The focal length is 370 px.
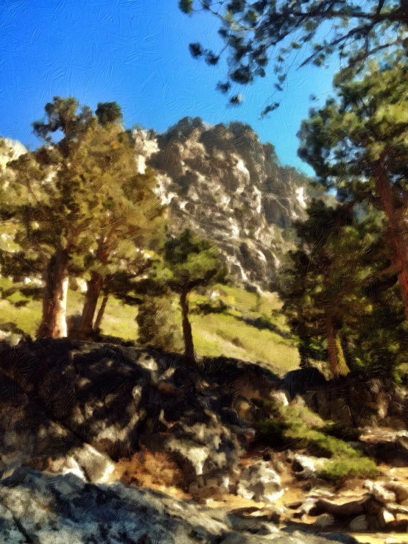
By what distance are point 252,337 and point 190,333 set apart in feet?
7.05

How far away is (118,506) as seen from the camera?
10.3 ft

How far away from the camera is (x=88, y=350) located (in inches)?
346

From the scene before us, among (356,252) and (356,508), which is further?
(356,252)

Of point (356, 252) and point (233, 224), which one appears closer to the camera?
point (356, 252)

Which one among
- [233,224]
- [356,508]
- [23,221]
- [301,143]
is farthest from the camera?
[23,221]

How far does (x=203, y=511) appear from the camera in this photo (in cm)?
375

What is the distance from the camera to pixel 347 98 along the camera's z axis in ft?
20.8

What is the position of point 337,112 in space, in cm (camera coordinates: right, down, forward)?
(240, -286, 669)

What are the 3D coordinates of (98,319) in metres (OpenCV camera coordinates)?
(-3.34, 1.49, 11.77)

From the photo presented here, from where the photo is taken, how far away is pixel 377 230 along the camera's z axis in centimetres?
742

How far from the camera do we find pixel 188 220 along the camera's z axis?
1049 centimetres

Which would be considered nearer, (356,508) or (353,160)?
(356,508)

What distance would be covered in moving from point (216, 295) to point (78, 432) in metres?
6.74

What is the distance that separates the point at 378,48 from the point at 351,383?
12.2 m

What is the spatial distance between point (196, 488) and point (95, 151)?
8.38 m

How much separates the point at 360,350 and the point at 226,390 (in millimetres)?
4632

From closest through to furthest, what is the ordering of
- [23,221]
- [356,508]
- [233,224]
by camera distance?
[356,508] < [233,224] < [23,221]

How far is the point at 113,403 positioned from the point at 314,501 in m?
4.22

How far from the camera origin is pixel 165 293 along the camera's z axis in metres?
11.9

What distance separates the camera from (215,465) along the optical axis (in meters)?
7.38

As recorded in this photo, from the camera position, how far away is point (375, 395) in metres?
14.2

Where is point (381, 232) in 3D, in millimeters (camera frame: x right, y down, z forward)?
(3511, -785, 7344)
